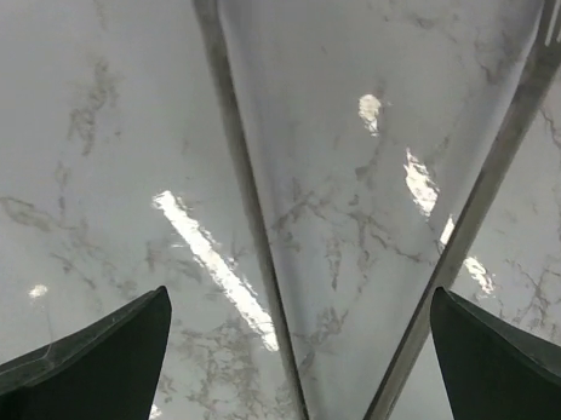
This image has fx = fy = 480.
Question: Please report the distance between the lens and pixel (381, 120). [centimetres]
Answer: I'd say 19.2 cm.

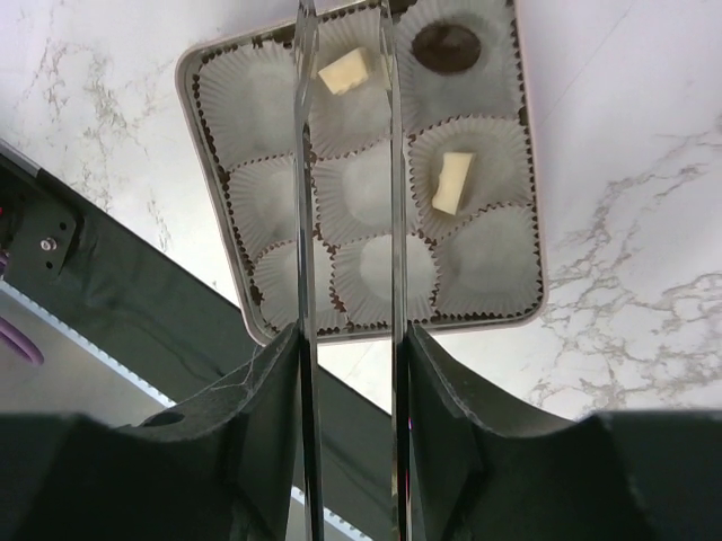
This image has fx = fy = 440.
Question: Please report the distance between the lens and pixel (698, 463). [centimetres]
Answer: I'd say 3.2 cm.

